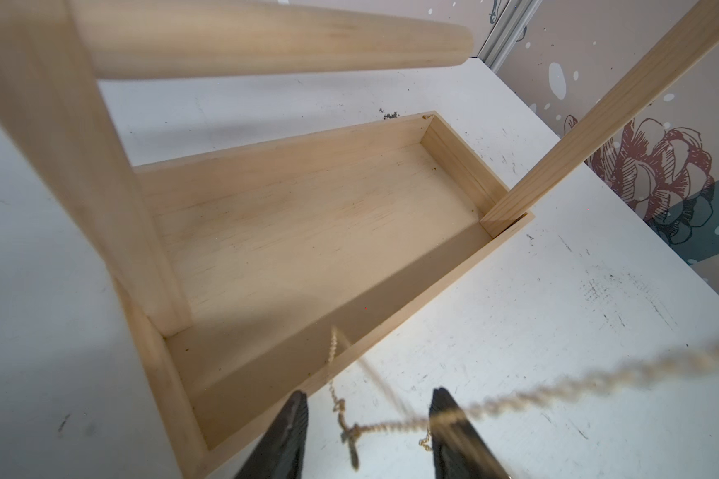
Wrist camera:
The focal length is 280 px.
Q: Which way should the end effector shift to line up with the wooden rod at 145,38, left or right? Use a full sentence.
A: The side of the gripper that the wooden rod at 145,38 is on is the left.
Q: How much up-down offset separates the wooden rod at 145,38 from the TCP's approach line in the tool frame? Use a full sentence.
A: On the wrist cam picture, the wooden rod at 145,38 is away from where the fingers aim, vertically, by 0.096 m up.
